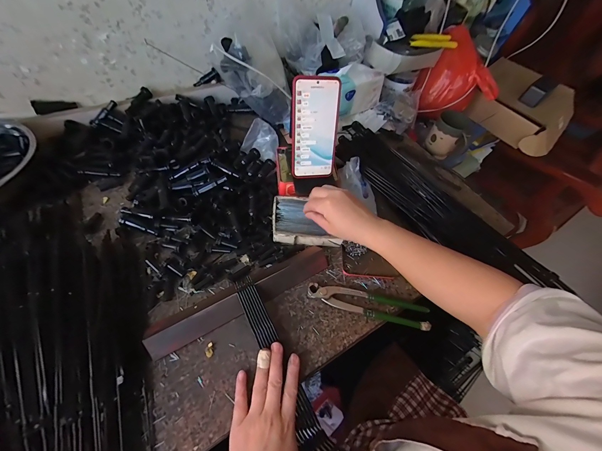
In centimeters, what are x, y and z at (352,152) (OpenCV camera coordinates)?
(12.7, -18.0, 63.0)

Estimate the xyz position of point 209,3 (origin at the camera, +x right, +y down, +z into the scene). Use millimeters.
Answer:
(-187, -452, 521)

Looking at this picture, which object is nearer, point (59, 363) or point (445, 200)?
point (59, 363)

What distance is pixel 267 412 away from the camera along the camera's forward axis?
1.018ft

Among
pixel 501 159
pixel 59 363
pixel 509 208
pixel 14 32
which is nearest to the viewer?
pixel 59 363

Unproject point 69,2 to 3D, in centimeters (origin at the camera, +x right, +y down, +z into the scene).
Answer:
(-38.0, -36.6, 41.9)

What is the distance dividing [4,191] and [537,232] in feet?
5.937

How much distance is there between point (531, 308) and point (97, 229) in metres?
0.623

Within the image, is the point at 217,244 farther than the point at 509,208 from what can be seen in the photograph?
No

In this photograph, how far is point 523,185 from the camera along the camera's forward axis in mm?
1129

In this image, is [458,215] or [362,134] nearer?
[458,215]

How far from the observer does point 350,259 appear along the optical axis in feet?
1.518

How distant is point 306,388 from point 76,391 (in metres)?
0.897

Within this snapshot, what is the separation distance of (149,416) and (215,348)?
0.328ft

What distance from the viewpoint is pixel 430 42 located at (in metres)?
0.656

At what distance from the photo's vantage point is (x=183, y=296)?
39.6cm

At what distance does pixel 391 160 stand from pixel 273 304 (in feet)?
1.349

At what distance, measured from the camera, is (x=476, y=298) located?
32.9 centimetres

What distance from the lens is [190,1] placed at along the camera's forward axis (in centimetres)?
50.0

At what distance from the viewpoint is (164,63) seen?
0.554 meters

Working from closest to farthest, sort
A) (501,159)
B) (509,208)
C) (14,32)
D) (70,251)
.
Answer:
(70,251) < (14,32) < (501,159) < (509,208)

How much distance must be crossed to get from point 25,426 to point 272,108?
0.606 metres

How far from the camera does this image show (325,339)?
1.268ft
